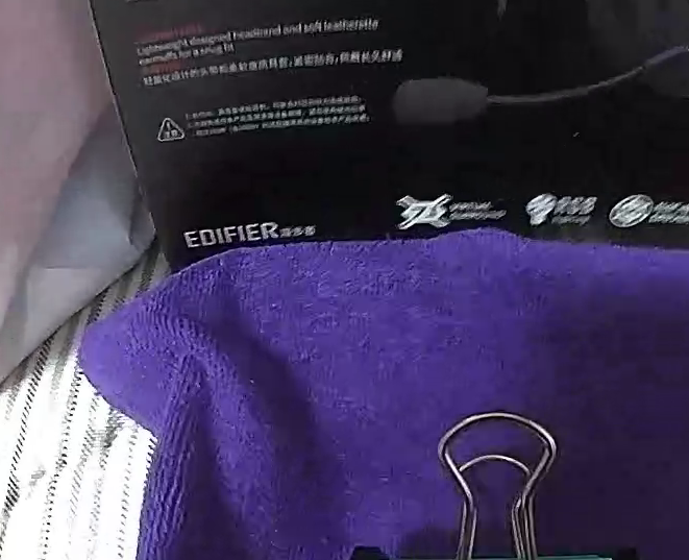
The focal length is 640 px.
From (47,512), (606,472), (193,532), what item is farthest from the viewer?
(47,512)

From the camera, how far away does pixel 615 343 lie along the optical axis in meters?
0.141

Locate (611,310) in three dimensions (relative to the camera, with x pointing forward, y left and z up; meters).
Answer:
(0.140, -0.062, -0.006)

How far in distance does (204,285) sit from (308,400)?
0.035 metres

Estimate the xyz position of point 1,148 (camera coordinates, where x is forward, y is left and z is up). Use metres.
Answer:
(0.144, 0.088, 0.036)

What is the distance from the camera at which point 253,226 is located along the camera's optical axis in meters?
0.186

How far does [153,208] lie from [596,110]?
0.409 feet

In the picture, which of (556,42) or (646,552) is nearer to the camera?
(646,552)

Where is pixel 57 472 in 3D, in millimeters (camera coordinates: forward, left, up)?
(162, 83, -49)

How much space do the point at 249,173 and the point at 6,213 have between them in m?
0.068

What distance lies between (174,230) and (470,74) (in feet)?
0.311

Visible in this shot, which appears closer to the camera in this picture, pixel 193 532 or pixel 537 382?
pixel 193 532

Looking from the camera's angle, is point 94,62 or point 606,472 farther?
point 94,62

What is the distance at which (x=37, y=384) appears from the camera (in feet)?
0.599

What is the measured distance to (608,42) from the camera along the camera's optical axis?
0.141m

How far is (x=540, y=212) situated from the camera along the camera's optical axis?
18.1cm

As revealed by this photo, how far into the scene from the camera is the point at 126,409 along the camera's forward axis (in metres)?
0.136

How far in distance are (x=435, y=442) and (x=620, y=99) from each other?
0.329ft

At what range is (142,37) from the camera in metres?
0.144

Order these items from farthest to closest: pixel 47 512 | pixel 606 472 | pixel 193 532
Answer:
pixel 47 512 → pixel 606 472 → pixel 193 532

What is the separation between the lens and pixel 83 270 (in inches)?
7.47

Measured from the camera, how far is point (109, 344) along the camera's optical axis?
0.142 meters

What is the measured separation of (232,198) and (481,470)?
0.100 m
